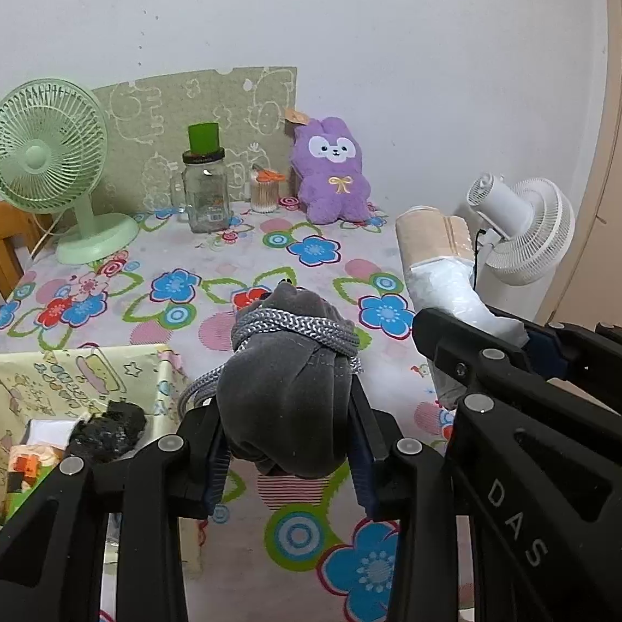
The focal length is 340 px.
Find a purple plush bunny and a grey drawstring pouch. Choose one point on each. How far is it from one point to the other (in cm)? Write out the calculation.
Purple plush bunny: pixel (332, 169), depth: about 56.9 cm
Grey drawstring pouch: pixel (283, 382), depth: about 8.2 cm
Gap in the image plane: about 25.9 cm
Depth gap = 56.9 - 8.2 = 48.7 cm
Straight-line distance = sqrt(gap in the image plane^2 + depth gap^2) = sqrt(25.9^2 + 48.7^2) = 55.2 cm
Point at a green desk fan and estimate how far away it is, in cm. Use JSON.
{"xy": [48, 159], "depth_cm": 35.4}
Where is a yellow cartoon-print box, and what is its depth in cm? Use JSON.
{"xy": [10, 404], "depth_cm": 22.4}
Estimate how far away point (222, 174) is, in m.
0.53
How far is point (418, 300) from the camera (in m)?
0.14
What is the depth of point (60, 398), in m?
0.23
